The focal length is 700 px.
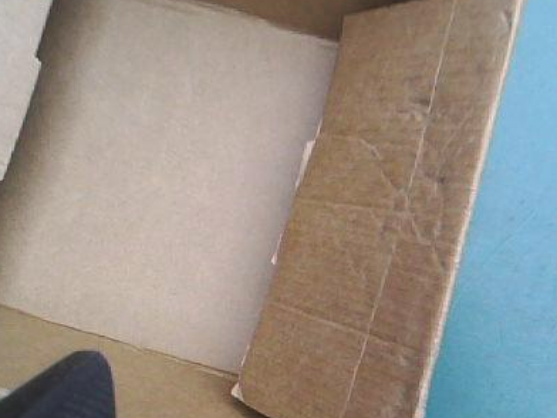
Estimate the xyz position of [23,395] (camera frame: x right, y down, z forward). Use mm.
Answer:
(-36, 26, 103)

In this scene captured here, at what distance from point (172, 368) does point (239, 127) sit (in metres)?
0.12

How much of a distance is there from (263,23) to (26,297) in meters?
0.18

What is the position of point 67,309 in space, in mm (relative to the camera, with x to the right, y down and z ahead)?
(-103, 49, 358)

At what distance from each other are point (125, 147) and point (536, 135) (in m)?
0.21

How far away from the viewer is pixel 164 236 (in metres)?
0.36

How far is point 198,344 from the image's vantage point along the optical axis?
34.8 cm

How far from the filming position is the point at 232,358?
34.6 cm

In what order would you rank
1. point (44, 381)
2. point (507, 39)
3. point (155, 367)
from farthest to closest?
point (155, 367)
point (507, 39)
point (44, 381)

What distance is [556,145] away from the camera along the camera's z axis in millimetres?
342

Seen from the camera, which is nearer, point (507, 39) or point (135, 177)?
point (507, 39)

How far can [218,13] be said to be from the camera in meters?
0.37

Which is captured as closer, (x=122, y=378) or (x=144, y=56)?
(x=122, y=378)

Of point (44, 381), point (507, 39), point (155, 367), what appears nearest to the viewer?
point (44, 381)

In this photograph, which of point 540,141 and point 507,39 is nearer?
point 507,39

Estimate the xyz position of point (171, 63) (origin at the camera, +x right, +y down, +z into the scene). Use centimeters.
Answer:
(-5.5, -7.5, 37.1)

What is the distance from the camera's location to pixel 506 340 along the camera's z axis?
0.33 meters

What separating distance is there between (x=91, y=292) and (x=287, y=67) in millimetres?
149

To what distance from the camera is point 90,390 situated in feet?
0.37

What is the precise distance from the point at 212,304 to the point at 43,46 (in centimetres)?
16.2

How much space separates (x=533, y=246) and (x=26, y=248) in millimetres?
252

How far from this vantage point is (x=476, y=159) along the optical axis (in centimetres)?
22.5

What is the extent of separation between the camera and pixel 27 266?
1.191 ft
